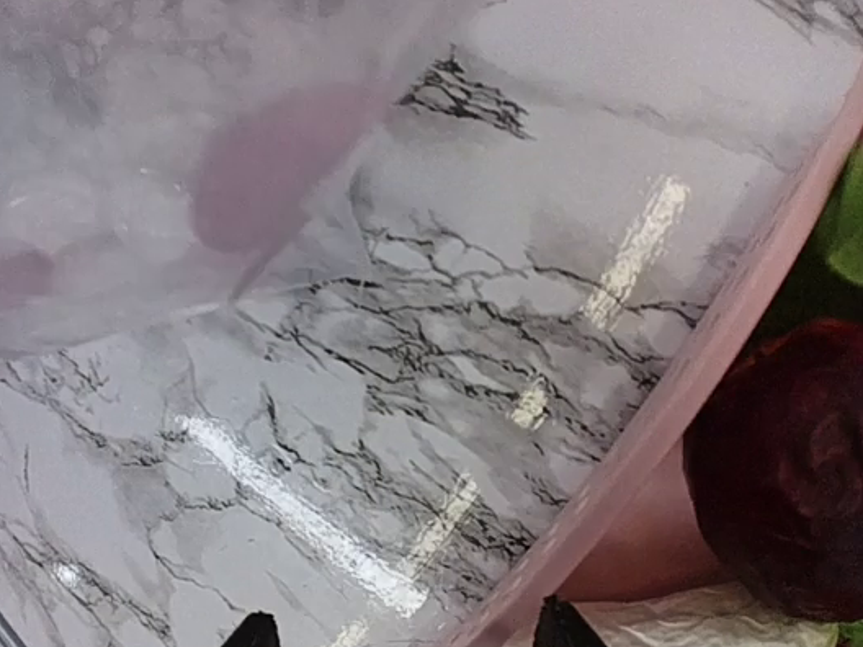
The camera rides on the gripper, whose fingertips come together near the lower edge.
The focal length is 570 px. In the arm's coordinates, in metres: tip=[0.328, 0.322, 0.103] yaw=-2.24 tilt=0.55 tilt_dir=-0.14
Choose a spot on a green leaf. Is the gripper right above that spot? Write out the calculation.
Green leaf: pixel (858, 229)
Going straight down, the gripper lands at: (483, 507)
Gap right in the picture ≈ 0.091 m
Gap up in the picture ≈ 0.075 m
Picture right, in the arm's axes = (cos(yaw), sin(yaw)) = (cos(-2.24), sin(-2.24)) = (-0.620, -0.784)
Picture up, in the arm's axes = (-sin(yaw), cos(yaw)) = (0.784, -0.620)
Move = gap right · picture right + gap up · picture up = 0.091 · (-0.620, -0.784) + 0.075 · (0.784, -0.620) = (0.002, -0.118) m
Target = tip + move = (0.328, 0.322) + (0.002, -0.118) = (0.330, 0.204) m
Distance to move = √(0.002² + (-0.118)²) = 0.118 m
Lined up (within 0.02 m)? 0.118 ≥ 0.02, so no
